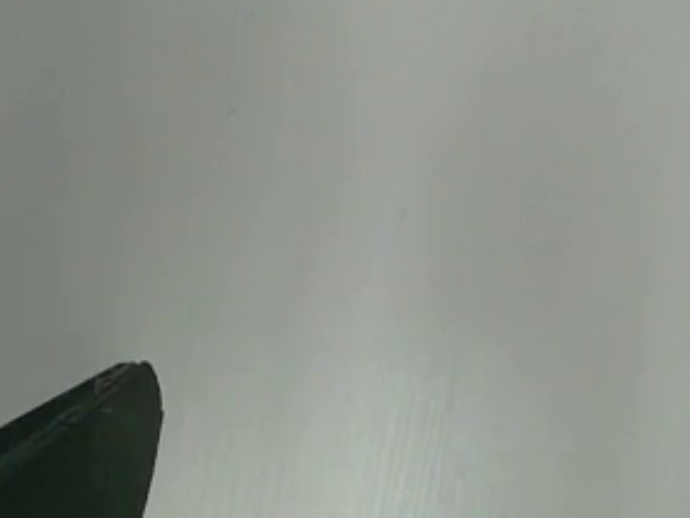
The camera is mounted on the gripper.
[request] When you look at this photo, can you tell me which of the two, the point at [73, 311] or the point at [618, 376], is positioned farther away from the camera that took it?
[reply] point at [618, 376]
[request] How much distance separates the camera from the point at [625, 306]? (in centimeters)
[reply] 44.1
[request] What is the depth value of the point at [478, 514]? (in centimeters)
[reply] 41.5
